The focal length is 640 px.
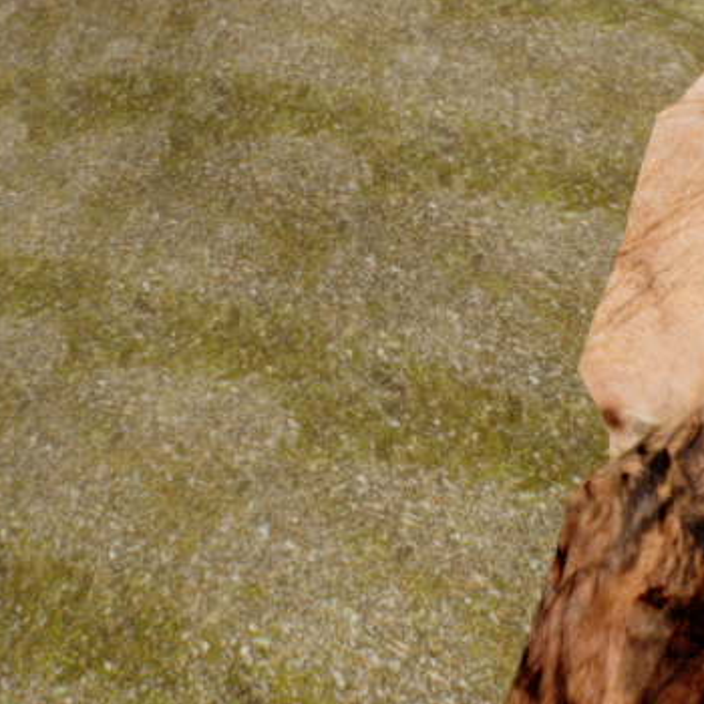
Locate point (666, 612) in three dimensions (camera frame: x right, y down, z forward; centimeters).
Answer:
(214, 173, 429)

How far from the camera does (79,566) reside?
6.82m

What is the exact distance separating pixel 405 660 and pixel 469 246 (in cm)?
407

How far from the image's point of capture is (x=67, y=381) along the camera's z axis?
26.5 feet

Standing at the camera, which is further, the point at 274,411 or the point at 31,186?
the point at 31,186

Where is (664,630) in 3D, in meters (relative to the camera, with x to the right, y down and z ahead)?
(2.08, 1.82, 4.22)

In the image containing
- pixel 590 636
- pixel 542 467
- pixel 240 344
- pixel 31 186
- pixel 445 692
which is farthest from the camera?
pixel 31 186

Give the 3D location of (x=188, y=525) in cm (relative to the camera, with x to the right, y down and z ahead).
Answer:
(-151, 162, 663)

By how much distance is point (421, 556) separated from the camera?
6.05 meters

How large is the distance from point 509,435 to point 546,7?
5.99m

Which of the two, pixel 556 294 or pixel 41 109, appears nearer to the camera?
pixel 556 294

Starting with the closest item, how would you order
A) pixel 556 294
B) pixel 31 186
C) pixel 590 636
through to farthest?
pixel 590 636 → pixel 556 294 → pixel 31 186

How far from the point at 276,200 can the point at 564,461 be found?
456 centimetres

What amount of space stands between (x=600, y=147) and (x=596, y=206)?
0.84 metres

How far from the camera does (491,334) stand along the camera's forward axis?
672cm

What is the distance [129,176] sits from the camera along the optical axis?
9333 mm

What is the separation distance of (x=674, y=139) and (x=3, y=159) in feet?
32.7

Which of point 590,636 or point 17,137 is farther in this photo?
point 17,137

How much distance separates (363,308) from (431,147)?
7.16 feet

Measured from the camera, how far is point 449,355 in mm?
6808

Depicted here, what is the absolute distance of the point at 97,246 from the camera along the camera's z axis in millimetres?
9004

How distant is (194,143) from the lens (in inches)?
351

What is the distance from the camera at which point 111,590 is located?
6523mm
